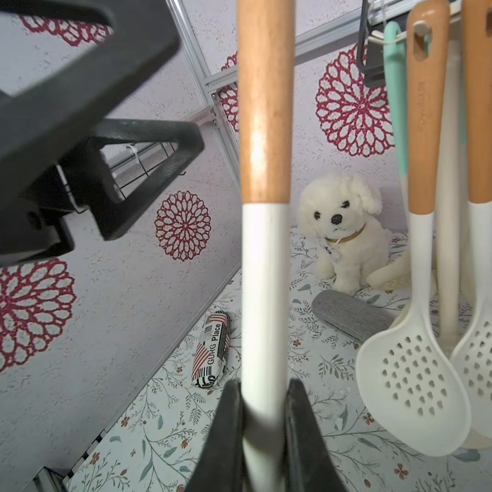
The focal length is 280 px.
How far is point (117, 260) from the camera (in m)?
0.595
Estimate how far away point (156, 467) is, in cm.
43.8
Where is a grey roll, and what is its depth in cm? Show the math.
Pixel: (350, 317)
Opposite edges: (343, 332), (358, 298)
Span in pixels = sqrt((358 - 343)^2 + (332 - 298)^2) = 37 px
True span: about 6.5 cm
Depth = focal length * true span / span in pixels = 280 * 6.5 / 37 = 49.2 cm
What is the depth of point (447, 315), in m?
0.276
